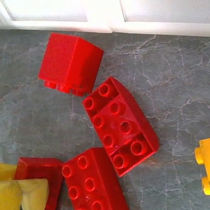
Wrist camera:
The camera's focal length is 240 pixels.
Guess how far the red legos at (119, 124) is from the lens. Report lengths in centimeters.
16.2 cm
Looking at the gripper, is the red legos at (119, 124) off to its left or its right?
left
